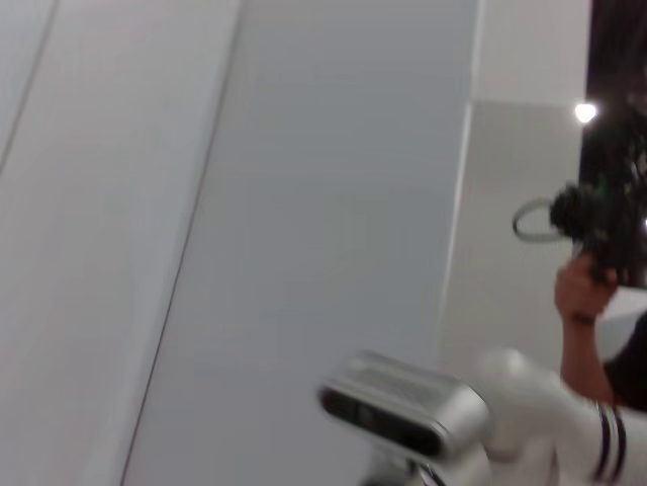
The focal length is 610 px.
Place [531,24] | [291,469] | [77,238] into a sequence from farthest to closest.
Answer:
[531,24]
[291,469]
[77,238]

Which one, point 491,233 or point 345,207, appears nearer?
point 345,207

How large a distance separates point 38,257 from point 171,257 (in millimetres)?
266

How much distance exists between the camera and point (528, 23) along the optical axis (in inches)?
70.95

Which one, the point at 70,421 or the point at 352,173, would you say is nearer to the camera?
the point at 70,421

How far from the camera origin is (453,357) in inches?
57.36

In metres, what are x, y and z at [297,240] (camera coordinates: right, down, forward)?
(-0.027, -0.007, 0.861)

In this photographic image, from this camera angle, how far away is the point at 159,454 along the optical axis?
0.812m

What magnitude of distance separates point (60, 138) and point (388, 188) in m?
0.435

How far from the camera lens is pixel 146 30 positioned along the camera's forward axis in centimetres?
72.2

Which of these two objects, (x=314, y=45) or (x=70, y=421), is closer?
(x=70, y=421)

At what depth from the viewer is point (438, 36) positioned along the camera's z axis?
2.967 feet

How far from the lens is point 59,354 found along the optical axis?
646 millimetres

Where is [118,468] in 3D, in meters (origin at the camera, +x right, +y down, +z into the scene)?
(-0.255, 0.286, 0.800)

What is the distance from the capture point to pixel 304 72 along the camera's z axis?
0.925 m

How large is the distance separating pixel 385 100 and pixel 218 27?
0.264 metres

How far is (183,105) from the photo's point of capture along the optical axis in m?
0.830

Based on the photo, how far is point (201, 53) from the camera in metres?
0.858

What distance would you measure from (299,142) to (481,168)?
82.8 centimetres

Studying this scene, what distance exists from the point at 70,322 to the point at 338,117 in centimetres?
46.3

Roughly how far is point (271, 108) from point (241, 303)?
0.294 metres

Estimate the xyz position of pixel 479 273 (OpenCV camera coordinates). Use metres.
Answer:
(0.399, 0.069, 1.512)

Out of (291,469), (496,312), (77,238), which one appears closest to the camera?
(77,238)
